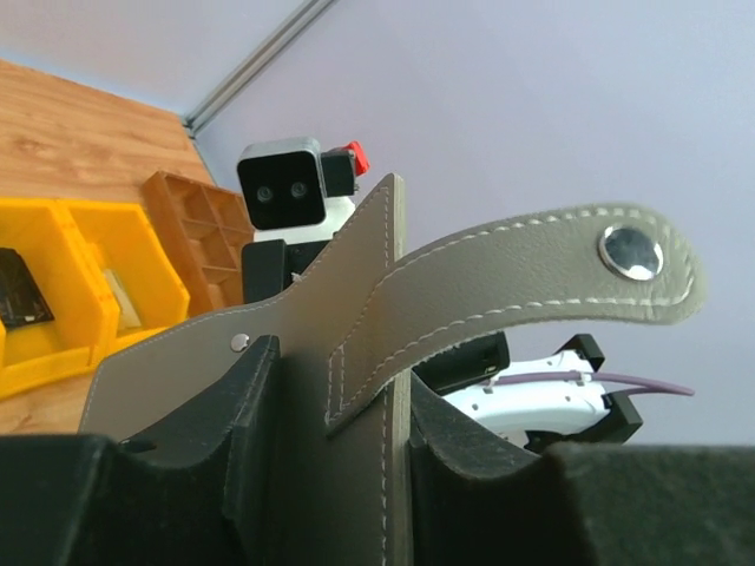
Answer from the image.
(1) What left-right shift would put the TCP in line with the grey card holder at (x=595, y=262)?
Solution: Right by 0.040 m
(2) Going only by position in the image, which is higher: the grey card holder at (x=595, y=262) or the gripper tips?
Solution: The grey card holder at (x=595, y=262)
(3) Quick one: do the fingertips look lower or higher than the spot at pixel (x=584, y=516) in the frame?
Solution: Higher
